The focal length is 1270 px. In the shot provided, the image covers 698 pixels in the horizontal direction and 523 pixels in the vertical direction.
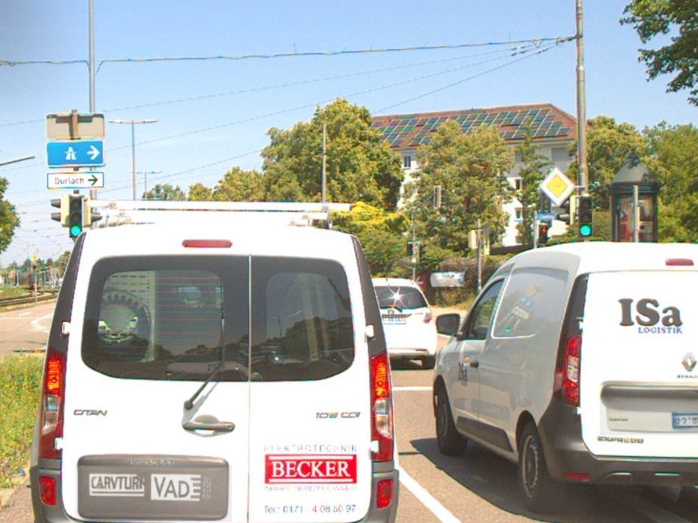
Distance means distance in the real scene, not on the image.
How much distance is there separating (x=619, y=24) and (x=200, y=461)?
38.8m

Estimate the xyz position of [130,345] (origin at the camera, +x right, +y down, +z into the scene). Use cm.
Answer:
(-103, 38, 593)

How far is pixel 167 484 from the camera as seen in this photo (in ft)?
18.1

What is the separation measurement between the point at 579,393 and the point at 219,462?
325 cm

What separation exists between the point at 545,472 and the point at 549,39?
3383 centimetres

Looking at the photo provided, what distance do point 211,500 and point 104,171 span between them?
68.5ft

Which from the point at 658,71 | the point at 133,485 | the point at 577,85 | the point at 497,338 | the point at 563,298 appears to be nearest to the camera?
the point at 133,485

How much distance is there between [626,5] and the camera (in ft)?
138

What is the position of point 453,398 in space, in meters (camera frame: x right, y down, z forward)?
(0.91, 1.16, 11.41)

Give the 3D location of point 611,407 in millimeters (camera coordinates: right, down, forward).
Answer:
(1623, 873, 8121)

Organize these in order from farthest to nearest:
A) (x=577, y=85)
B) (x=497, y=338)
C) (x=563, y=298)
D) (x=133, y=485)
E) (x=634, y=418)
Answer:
(x=577, y=85), (x=497, y=338), (x=563, y=298), (x=634, y=418), (x=133, y=485)

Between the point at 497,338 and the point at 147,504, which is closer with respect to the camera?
the point at 147,504

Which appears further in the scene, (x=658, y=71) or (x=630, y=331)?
(x=658, y=71)

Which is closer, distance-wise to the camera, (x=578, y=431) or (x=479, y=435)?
(x=578, y=431)

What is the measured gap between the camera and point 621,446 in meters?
8.11

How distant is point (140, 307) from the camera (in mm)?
5904

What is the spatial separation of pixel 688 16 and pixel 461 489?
36156 mm

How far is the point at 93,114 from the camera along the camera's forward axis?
2806 cm

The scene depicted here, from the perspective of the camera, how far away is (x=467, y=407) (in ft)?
35.4

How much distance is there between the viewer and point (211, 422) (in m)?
5.55

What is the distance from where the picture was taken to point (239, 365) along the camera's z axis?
5.55m

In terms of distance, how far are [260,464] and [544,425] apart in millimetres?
3392

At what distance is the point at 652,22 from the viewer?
42.2 metres
